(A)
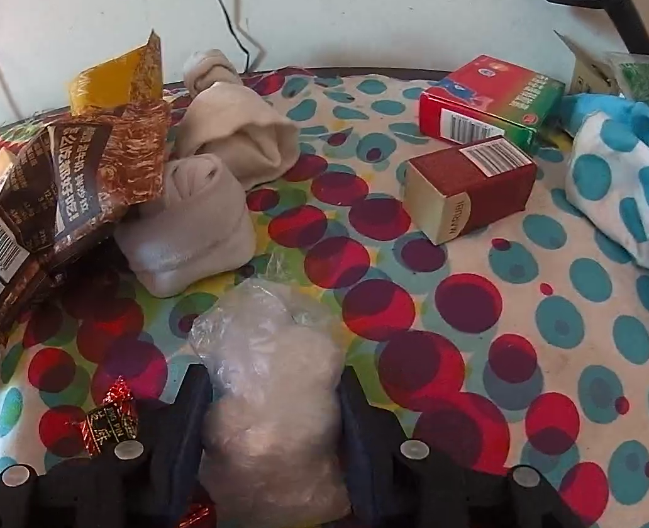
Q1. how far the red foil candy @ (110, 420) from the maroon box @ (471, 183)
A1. 165 millimeters

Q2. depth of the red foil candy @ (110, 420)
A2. 106 millimeters

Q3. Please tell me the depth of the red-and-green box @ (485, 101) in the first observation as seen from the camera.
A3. 203 millimeters

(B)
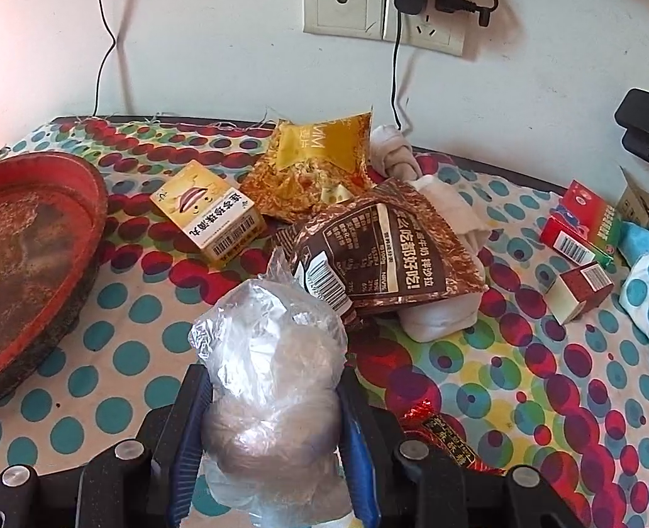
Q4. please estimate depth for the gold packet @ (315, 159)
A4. 287 millimeters

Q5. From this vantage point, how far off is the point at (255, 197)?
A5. 326 millimeters

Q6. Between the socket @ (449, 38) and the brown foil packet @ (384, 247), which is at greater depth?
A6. the socket

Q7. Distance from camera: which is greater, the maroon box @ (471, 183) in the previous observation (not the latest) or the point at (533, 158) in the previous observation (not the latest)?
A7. the point at (533, 158) in the previous observation (not the latest)

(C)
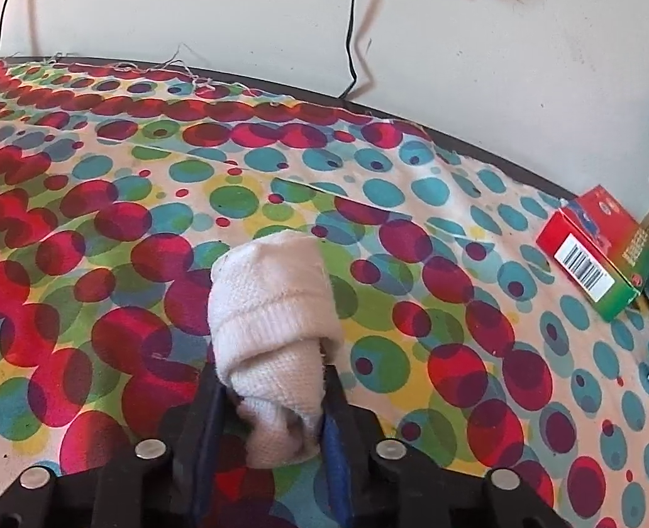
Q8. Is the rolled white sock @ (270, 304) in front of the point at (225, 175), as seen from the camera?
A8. yes

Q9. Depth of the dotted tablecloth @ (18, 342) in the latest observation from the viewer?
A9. 112 millimeters

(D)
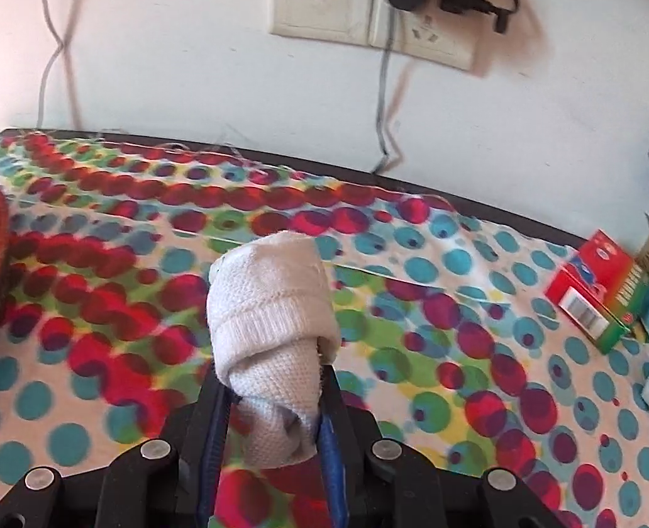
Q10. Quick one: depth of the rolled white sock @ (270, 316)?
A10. 102 millimeters

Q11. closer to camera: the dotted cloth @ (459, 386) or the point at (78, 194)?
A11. the dotted cloth @ (459, 386)

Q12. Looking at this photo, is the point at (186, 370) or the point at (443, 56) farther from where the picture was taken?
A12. the point at (443, 56)

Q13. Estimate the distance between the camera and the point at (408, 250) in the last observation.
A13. 282 millimeters

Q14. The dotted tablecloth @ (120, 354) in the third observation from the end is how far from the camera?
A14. 221 millimeters

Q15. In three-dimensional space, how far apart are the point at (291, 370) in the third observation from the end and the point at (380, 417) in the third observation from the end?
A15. 27 millimeters

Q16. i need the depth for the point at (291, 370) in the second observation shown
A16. 102 millimeters

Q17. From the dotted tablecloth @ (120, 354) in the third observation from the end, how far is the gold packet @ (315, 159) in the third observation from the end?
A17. 198 millimeters

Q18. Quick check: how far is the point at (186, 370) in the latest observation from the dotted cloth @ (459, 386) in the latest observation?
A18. 152 millimeters

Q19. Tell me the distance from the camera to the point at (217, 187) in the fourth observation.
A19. 314 millimeters

